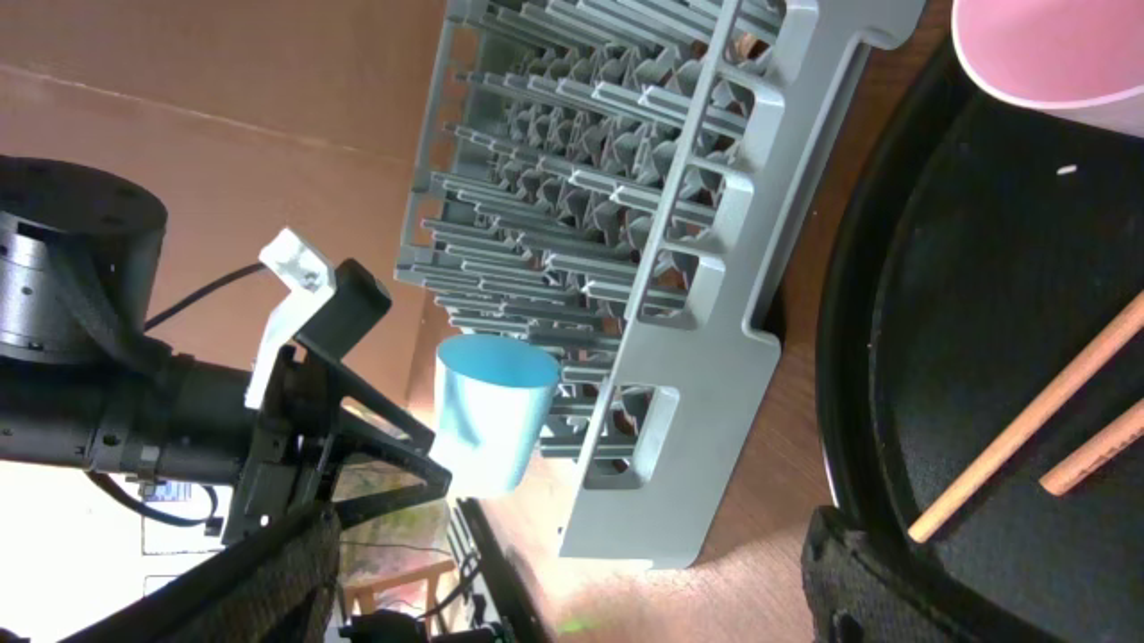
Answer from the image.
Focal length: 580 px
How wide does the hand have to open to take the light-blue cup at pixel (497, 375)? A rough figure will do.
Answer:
2 inches
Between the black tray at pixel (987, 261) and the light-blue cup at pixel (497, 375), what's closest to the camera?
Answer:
The black tray
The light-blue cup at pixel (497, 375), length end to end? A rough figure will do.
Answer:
4 inches
